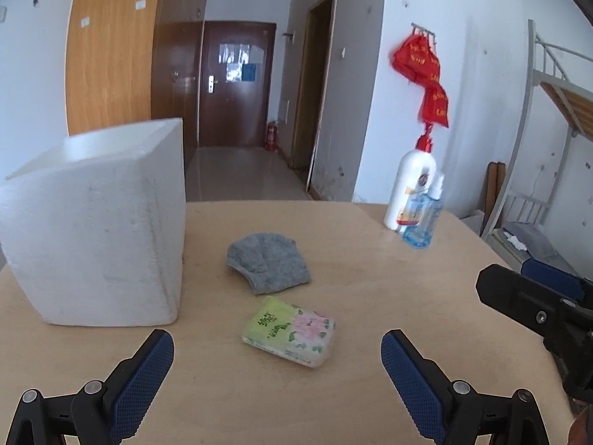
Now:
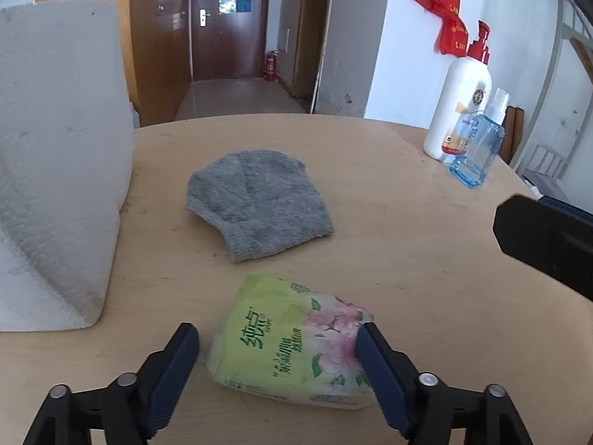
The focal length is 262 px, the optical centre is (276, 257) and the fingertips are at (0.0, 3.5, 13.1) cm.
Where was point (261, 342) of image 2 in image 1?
[271, 327]
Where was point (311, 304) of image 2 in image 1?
[298, 312]
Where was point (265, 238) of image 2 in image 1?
[272, 282]
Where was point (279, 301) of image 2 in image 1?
[281, 310]
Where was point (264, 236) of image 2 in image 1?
[271, 281]
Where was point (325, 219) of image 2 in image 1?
[306, 274]
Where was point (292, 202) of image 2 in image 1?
[287, 264]
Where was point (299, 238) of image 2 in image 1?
[291, 283]
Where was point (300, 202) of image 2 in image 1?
[292, 264]
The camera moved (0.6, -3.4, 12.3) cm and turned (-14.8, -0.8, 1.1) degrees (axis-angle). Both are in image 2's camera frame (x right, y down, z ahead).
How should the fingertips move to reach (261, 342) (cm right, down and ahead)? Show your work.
In image 1: (271, 327)
Lens distortion: small
With the camera's turn undone = (271, 327) rotated by (14.8, 0.8, -1.1) degrees = (275, 258)
Shift in y = 258 - 342 = -84 px
Pixels from centre = 258 - 257 = 1 px
Depth = (focal length × move down - pixels from centre × move ahead) / shift = (262 × (-3.4) - 1 × 12.3) / (-84) = (-890.8 - 12.3) / (-84) = -903.1 / (-84) = 10.8 cm
Right of the camera = (x - centre x) × depth / focal length = (261 - 276) × 10.8 / 262 = -0.6 cm
Down from the camera = (y - centre y) × depth / focal length = (342 - 257) × 10.8 / 262 = 3.5 cm
Offset = (right, down, depth) - fingertips = (-0.6, 3.5, 10.8) - (0.0, 3.5, 13.1) = (-0.6, 0.0, -2.3) cm
Would the fingertips close on that exact spot? yes
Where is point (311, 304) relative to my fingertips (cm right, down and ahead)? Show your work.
In image 1: (298, 312)
Lens distortion: small
With the camera's turn undone = (298, 312) rotated by (14.8, 0.8, -1.1) degrees = (302, 243)
Shift in y = 243 - 304 = -61 px
Pixels from centre = 243 - 257 = -14 px
Depth = (focal length × move down - pixels from centre × move ahead) / shift = (262 × (-3.4) - (-14) × 12.3) / (-61) = (-890.8 - (-172.2)) / (-61) = -718.6 / (-61) = 11.8 cm
Right of the camera = (x - centre x) × depth / focal length = (311 - 276) × 11.8 / 262 = 1.6 cm
Down from the camera = (y - centre y) × depth / focal length = (304 - 257) × 11.8 / 262 = 2.1 cm
Offset = (right, down, depth) - fingertips = (1.6, 2.1, 11.8) - (0.0, 3.5, 13.1) = (1.6, -1.4, -1.3) cm
Would the fingertips close on that exact spot? maybe
